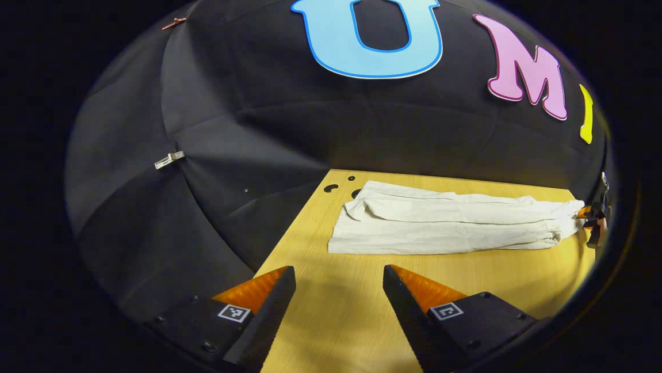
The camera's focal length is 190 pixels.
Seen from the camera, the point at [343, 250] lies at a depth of 359 millimetres.
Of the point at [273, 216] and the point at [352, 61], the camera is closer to the point at [352, 61].
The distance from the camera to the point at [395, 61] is 278 millimetres.
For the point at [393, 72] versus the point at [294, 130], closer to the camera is the point at [393, 72].
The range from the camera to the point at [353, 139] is 495 millimetres.
